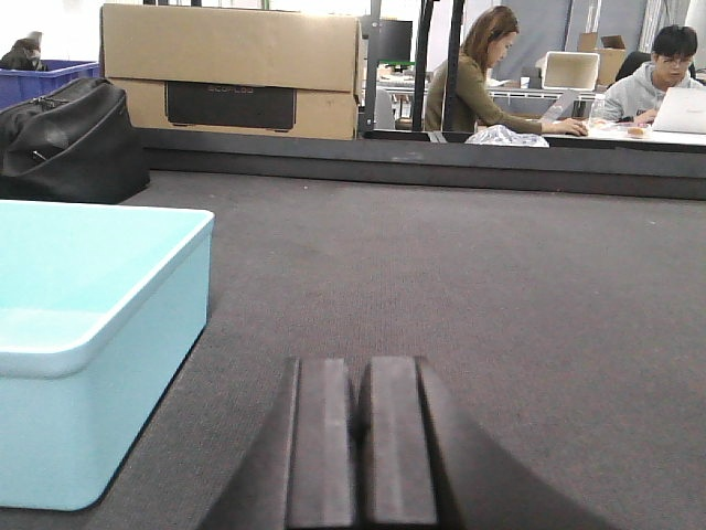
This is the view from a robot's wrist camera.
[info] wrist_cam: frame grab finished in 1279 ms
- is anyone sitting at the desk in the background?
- yes, two people are at the desk in the background.
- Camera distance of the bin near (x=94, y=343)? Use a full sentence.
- From the viewpoint of this photo, the bin near (x=94, y=343) is 10.4 inches away.
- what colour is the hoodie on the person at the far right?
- light grey
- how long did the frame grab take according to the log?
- 1279 ms
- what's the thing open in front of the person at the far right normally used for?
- computer work
